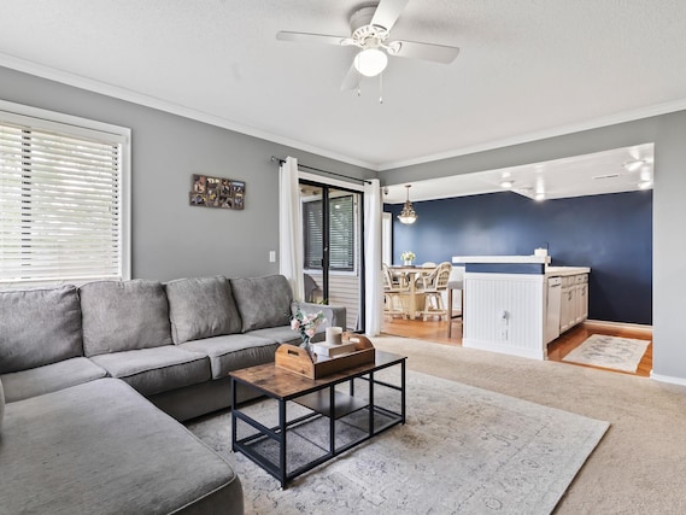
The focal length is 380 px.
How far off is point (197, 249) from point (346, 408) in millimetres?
2085

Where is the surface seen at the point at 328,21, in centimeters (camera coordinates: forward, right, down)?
(210, -8, -132)

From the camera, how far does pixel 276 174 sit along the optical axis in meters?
4.12

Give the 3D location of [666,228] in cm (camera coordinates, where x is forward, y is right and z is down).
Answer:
(339, 282, -25)

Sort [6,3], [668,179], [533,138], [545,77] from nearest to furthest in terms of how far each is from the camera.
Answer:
[6,3] → [545,77] → [668,179] → [533,138]

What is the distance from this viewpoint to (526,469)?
195 centimetres

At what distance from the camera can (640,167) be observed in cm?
468

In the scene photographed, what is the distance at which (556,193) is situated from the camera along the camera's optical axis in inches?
256

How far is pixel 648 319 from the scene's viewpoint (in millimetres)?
5984

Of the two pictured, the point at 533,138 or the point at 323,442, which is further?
the point at 533,138

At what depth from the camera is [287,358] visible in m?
2.17

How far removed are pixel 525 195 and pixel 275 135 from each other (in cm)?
491

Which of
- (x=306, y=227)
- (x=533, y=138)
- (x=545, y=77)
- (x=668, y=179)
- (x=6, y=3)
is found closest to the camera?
(x=6, y=3)

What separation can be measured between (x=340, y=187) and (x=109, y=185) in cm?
287

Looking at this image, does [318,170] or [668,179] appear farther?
[318,170]

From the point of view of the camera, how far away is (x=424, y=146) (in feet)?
15.1

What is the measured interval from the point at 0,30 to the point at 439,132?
11.8 ft

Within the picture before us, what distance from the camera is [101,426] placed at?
140cm

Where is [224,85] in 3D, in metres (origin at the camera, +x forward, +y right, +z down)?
(2.90, -0.92, -1.34)

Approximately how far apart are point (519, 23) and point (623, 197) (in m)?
5.40

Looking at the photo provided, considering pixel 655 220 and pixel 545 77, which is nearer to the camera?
pixel 545 77

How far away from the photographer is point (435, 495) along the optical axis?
5.65 feet

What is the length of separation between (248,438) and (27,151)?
247 cm
